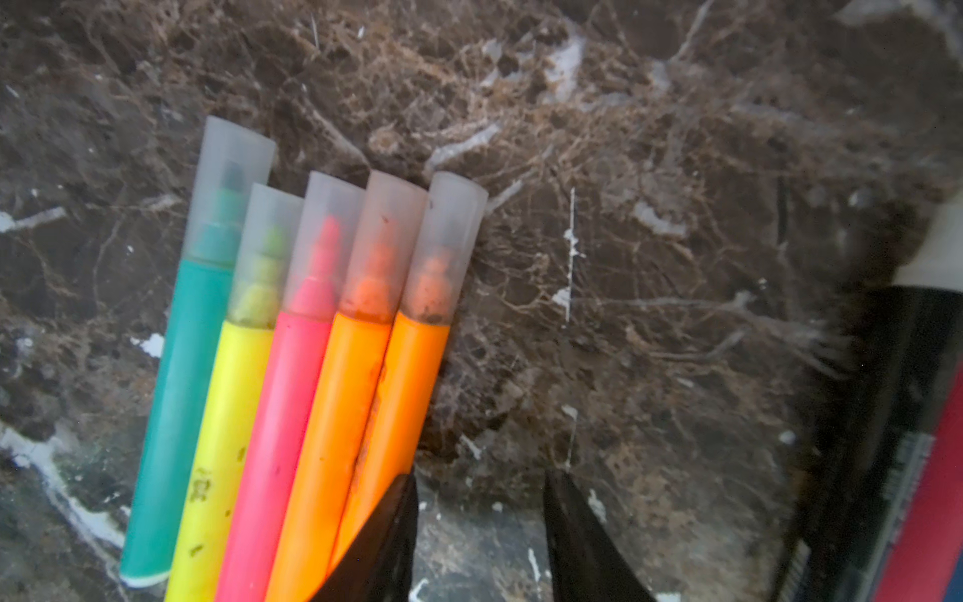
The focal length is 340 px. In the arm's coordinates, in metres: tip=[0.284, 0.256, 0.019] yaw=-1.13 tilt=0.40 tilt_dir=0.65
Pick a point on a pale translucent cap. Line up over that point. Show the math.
Pale translucent cap: pixel (235, 159)
Spot straight below the gripper: (484, 472)
Gap right in the picture ≈ -0.069 m
Gap up in the picture ≈ 0.087 m
Picture right, in the arm's axes = (cos(yaw), sin(yaw)) = (cos(-1.13), sin(-1.13)) = (0.427, -0.904)
Picture up, in the arm's axes = (-sin(yaw), cos(yaw)) = (0.904, 0.427)
Move = gap right · picture right + gap up · picture up = -0.069 · (0.427, -0.904) + 0.087 · (0.904, 0.427) = (0.049, 0.100) m
New position = tip + move = (0.284, 0.256) + (0.049, 0.100) = (0.333, 0.356) m
Distance to move = √(0.049² + 0.100²) = 0.111 m
Lined up already (within 0.02 m)? 0.111 ≥ 0.02, so no
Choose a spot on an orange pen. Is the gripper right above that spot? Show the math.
Orange pen: pixel (396, 201)
Spot straight below the gripper: (484, 472)
Gap right in the picture ≈ -0.022 m
Gap up in the picture ≈ 0.075 m
Picture right, in the arm's axes = (cos(yaw), sin(yaw)) = (cos(-1.13), sin(-1.13)) = (0.427, -0.904)
Picture up, in the arm's axes = (-sin(yaw), cos(yaw)) = (0.904, 0.427)
Move = gap right · picture right + gap up · picture up = -0.022 · (0.427, -0.904) + 0.075 · (0.904, 0.427) = (0.058, 0.052) m
New position = tip + move = (0.284, 0.256) + (0.058, 0.052) = (0.342, 0.308) m
Distance to move = √(0.058² + 0.052²) = 0.078 m
Lined up (within 0.02 m)? 0.078 ≥ 0.02, so no
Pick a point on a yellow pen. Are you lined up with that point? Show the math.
Yellow pen: pixel (272, 214)
Spot straight below the gripper: (484, 472)
Gap right in the picture ≈ -0.057 m
Gap up in the picture ≈ 0.072 m
Picture right, in the arm's axes = (cos(yaw), sin(yaw)) = (cos(-1.13), sin(-1.13)) = (0.427, -0.904)
Picture up, in the arm's axes = (-sin(yaw), cos(yaw)) = (0.904, 0.427)
Move = gap right · picture right + gap up · picture up = -0.057 · (0.427, -0.904) + 0.072 · (0.904, 0.427) = (0.041, 0.082) m
New position = tip + move = (0.284, 0.256) + (0.041, 0.082) = (0.325, 0.338) m
Distance to move = √(0.041² + 0.082²) = 0.092 m
Lined up (within 0.02 m)? 0.092 ≥ 0.02, so no
